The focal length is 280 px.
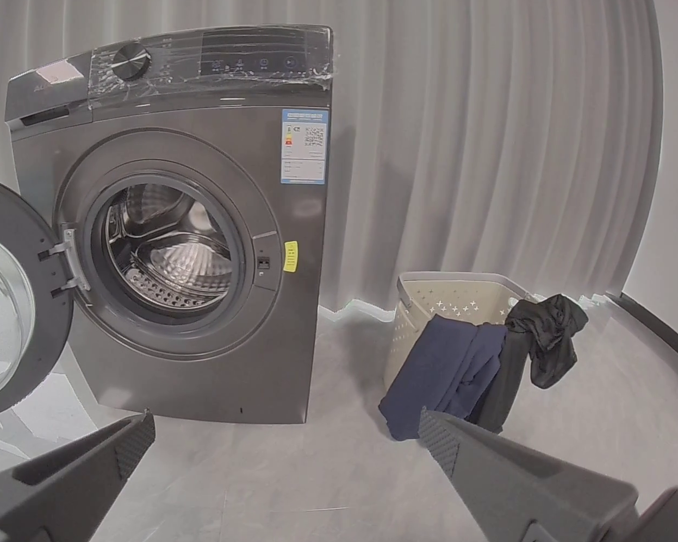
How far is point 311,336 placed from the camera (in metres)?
0.547

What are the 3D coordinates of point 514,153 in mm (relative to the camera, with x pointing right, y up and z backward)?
(740, 474, -1060)

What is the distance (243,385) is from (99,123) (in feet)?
1.924

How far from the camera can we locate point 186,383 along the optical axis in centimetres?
55.6

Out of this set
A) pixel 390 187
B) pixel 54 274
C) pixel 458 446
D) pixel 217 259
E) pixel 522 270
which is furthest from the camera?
pixel 522 270

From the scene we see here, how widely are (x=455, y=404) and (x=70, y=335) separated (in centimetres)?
89.2

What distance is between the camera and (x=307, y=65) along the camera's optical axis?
1.126 feet

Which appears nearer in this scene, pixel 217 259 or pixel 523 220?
pixel 217 259

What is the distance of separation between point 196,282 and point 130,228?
0.858 feet

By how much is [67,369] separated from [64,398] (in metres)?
0.147

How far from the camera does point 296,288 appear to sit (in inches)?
19.57

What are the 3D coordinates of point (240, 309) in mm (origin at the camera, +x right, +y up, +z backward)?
(-181, -73, -503)

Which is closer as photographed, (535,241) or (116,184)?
(116,184)

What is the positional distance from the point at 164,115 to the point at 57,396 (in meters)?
0.889

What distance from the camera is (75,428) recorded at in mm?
487

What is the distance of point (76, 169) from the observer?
0.335 m

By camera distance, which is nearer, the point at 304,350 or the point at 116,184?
the point at 116,184

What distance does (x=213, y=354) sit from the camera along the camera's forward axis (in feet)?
1.748

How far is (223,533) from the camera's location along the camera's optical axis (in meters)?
0.402

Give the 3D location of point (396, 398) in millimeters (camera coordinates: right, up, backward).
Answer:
(145, -305, -655)

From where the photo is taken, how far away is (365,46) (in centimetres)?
77.3

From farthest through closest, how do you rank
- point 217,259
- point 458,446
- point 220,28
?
point 217,259 → point 220,28 → point 458,446

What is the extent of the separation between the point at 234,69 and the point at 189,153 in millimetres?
143
